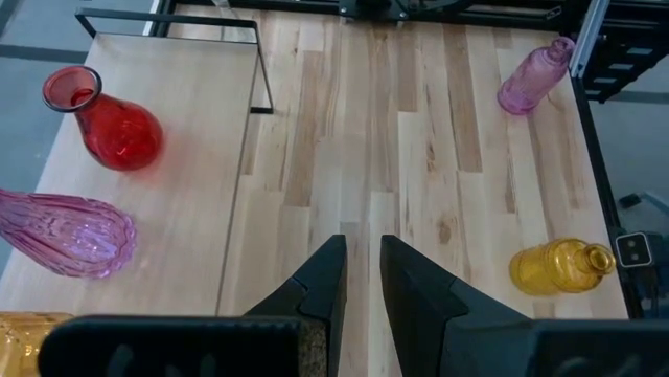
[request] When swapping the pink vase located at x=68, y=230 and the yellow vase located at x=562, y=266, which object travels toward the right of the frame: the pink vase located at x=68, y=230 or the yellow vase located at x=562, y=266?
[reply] the pink vase
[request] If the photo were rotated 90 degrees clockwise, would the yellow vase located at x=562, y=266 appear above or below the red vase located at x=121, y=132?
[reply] below
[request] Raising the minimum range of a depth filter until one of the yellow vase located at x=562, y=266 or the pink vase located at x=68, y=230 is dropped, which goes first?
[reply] the pink vase
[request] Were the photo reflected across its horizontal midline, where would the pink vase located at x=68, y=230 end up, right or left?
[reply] left
